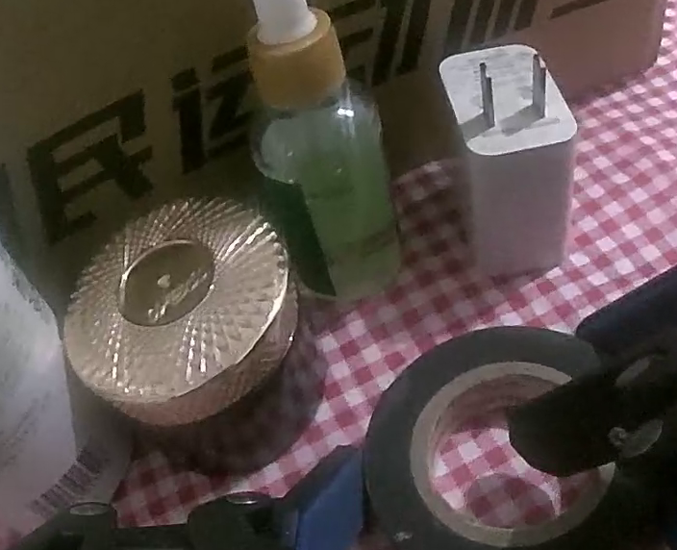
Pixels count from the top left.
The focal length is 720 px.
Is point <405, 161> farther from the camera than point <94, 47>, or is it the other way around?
Point <405, 161>.
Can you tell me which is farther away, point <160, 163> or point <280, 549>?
Point <160, 163>.
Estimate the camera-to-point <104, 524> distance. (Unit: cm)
10.3 cm.
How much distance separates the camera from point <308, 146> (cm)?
16.7 cm.
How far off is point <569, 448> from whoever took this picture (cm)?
13.5 cm.
